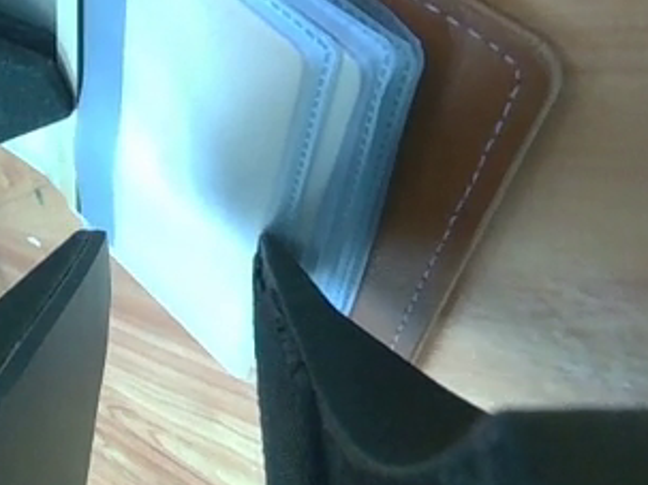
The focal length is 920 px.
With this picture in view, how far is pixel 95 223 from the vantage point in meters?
0.188

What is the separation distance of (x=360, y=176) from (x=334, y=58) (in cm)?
1.8

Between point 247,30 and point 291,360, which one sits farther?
point 247,30

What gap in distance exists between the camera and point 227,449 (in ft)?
0.785

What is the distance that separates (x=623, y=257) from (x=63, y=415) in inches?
2.73

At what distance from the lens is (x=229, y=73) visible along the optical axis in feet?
0.436

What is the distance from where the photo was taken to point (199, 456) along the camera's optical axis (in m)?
0.255

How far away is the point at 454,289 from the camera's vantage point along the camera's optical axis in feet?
0.464

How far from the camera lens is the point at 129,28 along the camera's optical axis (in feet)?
0.474

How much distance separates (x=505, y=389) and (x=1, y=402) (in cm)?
8.8

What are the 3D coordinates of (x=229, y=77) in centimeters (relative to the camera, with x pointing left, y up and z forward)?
(1.4, 2.4, 13.3)

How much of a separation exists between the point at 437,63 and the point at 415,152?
1.5 centimetres

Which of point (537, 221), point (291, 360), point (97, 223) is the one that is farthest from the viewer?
point (97, 223)

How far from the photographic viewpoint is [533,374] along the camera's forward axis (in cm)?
14.1

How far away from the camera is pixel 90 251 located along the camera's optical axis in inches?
5.16

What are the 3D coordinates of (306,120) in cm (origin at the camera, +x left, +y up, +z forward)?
(0.3, 1.7, 12.7)

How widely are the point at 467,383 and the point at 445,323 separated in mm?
11

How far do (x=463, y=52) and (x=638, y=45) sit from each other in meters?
0.021

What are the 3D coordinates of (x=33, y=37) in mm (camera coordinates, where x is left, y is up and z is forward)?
(54, 38, 162)

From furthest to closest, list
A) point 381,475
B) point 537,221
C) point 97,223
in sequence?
point 97,223 → point 537,221 → point 381,475

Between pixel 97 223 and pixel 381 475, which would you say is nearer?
pixel 381 475

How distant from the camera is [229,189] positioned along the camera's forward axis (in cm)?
14.8
